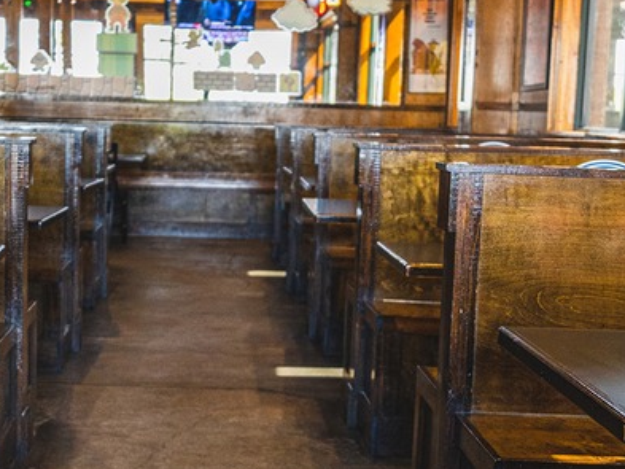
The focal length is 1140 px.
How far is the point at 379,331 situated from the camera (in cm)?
398

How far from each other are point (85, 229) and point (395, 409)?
297 centimetres

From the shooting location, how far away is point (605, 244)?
2613 mm

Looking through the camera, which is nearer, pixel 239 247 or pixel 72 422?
pixel 72 422

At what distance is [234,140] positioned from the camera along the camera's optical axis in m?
11.0

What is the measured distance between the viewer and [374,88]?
11.7 m

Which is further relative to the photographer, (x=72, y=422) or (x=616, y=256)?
(x=72, y=422)

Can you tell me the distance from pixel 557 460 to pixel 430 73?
948 centimetres

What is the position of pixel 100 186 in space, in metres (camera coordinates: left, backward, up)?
(1.27, -6.82, 0.29)

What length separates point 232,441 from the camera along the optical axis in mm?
4090

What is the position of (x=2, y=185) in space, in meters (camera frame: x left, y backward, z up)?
(0.99, -3.60, 0.16)

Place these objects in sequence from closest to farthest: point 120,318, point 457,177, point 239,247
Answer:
point 457,177, point 120,318, point 239,247

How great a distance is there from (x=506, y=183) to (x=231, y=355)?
10.4 feet

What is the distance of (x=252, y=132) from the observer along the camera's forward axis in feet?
36.3

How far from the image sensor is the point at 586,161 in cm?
417

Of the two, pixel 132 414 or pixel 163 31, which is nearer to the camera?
pixel 132 414

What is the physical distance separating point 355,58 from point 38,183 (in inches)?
271

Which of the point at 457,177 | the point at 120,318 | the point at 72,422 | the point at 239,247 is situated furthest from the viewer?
the point at 239,247

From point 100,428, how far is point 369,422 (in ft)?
3.26

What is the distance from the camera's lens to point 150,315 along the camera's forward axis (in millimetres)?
6522

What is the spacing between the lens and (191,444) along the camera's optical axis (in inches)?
158

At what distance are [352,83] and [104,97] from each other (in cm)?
256

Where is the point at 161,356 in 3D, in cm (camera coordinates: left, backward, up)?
(72, -544, -59)
